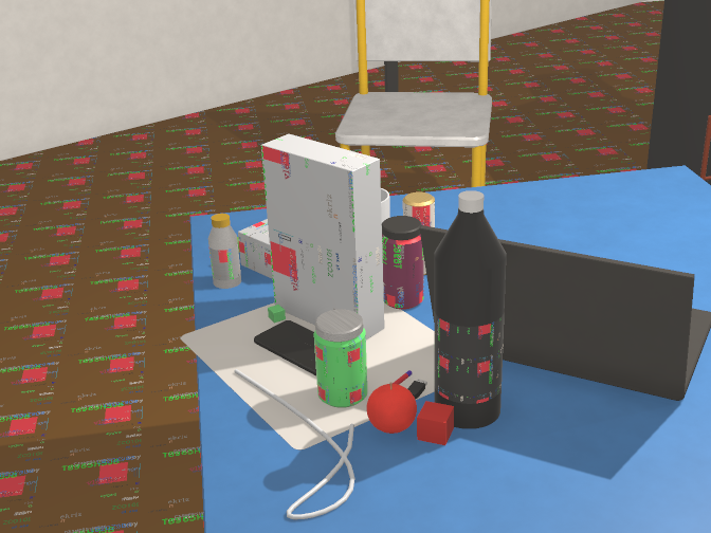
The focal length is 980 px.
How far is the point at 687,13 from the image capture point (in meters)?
2.213

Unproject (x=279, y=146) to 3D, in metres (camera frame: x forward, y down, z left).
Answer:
(1.440, -0.176, 0.111)

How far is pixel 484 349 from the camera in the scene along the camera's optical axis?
4.022 feet

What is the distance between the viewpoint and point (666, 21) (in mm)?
2322

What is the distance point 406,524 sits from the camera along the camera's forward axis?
3.694 feet

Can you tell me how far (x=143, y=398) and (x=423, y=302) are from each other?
1.153 metres

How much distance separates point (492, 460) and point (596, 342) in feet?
0.735

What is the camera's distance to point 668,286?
1.191m

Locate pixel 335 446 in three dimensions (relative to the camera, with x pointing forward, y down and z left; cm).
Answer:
(124.7, 22.9, 2.5)

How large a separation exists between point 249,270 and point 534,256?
23.92 inches

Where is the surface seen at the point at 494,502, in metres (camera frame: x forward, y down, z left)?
(1.152, 0.277, -0.163)

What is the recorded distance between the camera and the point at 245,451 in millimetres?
1255

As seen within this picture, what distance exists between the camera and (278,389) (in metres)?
1.375

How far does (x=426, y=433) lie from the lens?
4.109 ft

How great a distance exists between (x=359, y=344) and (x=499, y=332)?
0.186 metres

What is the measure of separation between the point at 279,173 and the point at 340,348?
309 millimetres

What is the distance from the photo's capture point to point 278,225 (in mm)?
1494
